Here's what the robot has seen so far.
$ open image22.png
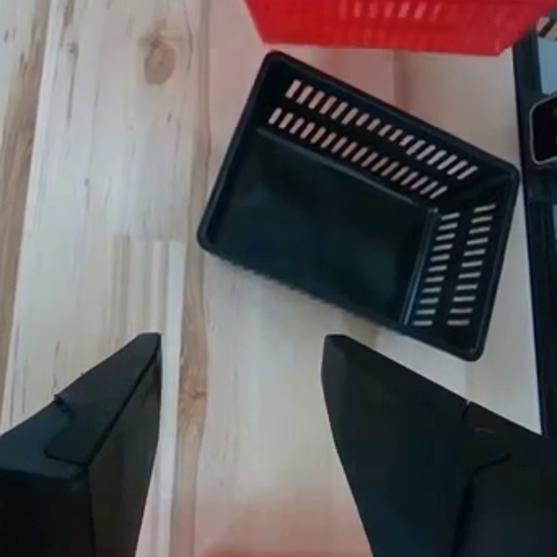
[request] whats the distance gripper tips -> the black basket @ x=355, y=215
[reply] 9.3 in
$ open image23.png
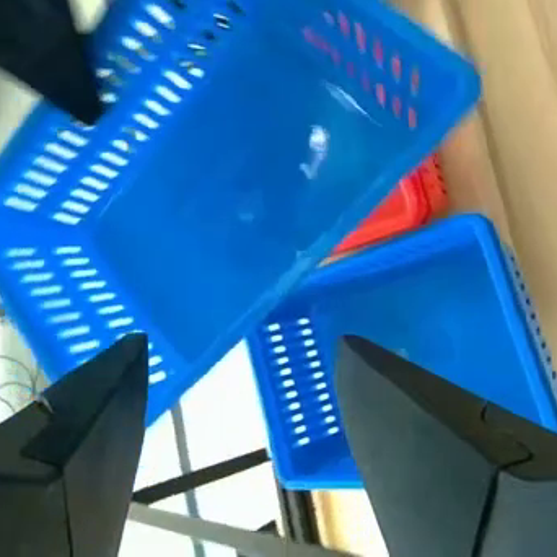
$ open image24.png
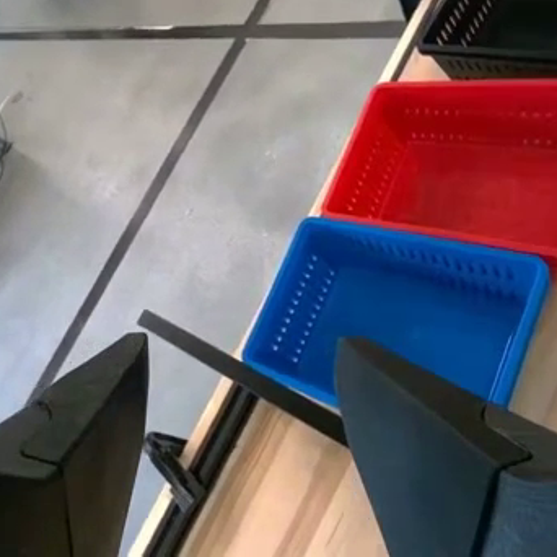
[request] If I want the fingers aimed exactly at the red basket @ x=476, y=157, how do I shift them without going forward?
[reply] 7.6 in to the right; 0.0 in up
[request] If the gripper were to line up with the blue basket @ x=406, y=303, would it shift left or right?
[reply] Right
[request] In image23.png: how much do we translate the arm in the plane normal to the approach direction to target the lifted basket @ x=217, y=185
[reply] 0.2 in to the left; 0.5 in up
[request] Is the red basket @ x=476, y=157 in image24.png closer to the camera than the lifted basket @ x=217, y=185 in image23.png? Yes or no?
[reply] No
